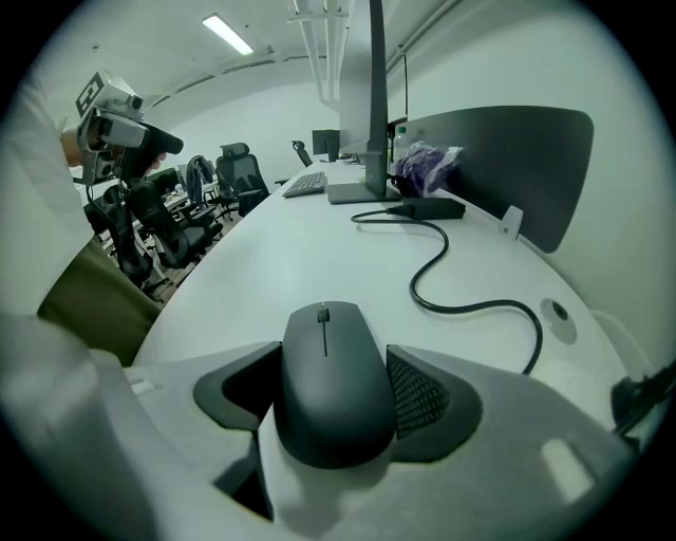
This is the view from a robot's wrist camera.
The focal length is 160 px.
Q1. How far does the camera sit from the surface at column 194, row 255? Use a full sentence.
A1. The picture puts the surface at column 194, row 255 at a depth of 41.4 in.

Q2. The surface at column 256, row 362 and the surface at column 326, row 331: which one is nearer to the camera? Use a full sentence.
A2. Of the surface at column 256, row 362 and the surface at column 326, row 331, the shallower in depth is the surface at column 256, row 362.

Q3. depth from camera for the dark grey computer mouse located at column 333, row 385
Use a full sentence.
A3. As far as I can tell, the dark grey computer mouse located at column 333, row 385 is 2.6 in from the camera.

